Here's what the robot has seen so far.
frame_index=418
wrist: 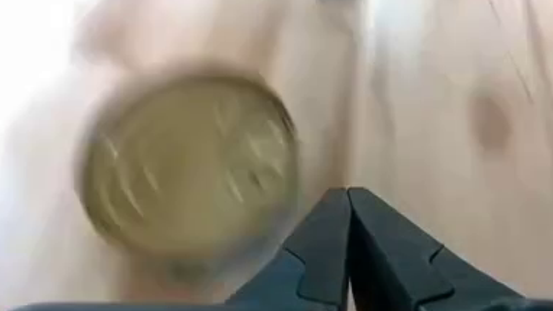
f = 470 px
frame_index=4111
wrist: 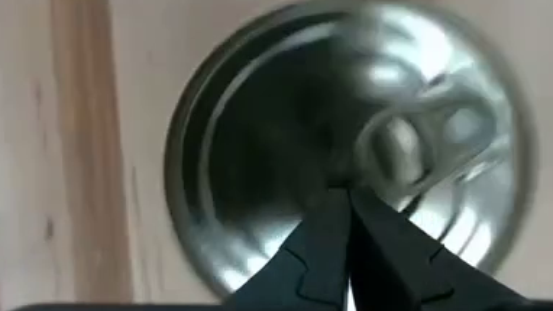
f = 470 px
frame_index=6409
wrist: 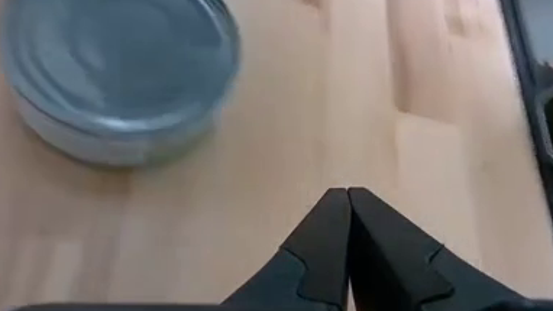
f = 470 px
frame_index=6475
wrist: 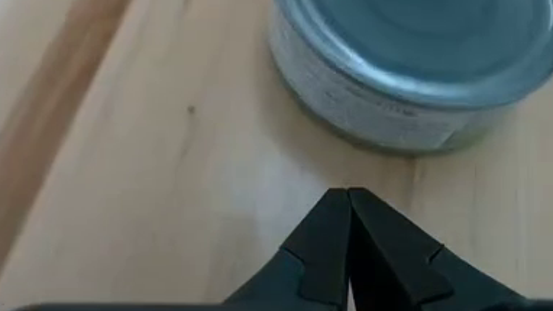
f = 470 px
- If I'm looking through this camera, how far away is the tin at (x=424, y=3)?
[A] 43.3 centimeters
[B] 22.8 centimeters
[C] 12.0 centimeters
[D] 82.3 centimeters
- [C]
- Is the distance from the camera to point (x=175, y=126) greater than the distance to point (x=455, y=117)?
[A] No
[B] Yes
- [B]
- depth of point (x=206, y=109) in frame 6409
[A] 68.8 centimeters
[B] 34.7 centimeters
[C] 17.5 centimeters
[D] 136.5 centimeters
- [C]
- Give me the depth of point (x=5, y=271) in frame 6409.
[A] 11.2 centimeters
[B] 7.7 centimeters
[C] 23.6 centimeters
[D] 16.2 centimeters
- [D]
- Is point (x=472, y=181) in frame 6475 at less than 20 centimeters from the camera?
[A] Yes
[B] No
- [A]
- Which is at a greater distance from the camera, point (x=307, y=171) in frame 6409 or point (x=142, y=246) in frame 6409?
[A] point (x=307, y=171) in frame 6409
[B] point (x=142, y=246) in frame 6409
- [A]
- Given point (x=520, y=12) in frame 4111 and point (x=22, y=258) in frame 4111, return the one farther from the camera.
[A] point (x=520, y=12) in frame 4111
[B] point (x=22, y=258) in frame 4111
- [B]
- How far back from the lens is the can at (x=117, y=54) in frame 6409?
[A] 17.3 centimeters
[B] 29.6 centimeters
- [A]
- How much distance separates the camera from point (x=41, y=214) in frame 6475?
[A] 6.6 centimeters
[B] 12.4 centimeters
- [B]
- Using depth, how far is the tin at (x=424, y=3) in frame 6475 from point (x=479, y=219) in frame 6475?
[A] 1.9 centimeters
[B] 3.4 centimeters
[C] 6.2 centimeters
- [C]
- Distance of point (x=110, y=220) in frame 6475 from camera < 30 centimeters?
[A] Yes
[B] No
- [A]
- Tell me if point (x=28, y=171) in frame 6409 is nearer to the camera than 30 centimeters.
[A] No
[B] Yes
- [B]
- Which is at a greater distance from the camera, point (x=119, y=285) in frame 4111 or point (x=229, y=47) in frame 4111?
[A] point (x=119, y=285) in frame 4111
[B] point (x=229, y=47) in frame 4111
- [A]
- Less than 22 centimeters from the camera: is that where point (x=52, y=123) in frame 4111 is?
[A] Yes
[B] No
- [A]
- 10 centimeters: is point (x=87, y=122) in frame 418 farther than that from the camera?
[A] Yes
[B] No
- [A]
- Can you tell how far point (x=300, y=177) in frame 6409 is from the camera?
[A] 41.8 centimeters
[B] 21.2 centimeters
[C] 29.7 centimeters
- [B]
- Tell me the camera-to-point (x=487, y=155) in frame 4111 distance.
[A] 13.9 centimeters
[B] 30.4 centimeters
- [A]
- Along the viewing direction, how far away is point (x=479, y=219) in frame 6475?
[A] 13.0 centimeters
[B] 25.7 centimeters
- [A]
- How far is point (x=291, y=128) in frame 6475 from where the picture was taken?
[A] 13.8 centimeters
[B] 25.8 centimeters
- [A]
